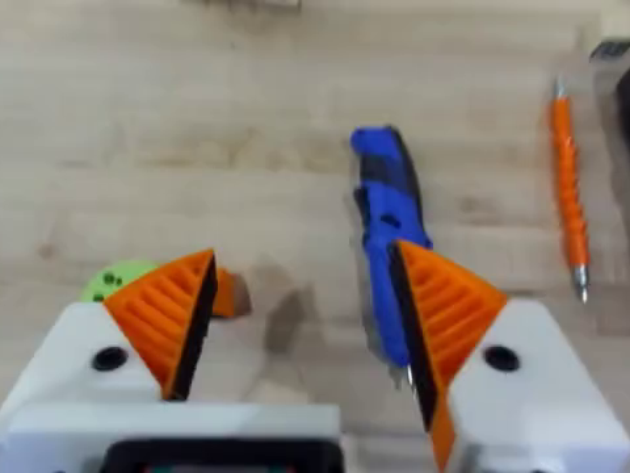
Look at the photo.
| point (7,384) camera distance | 393 mm. |
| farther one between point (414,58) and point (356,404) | Point (414,58). |
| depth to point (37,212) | 426 mm. |
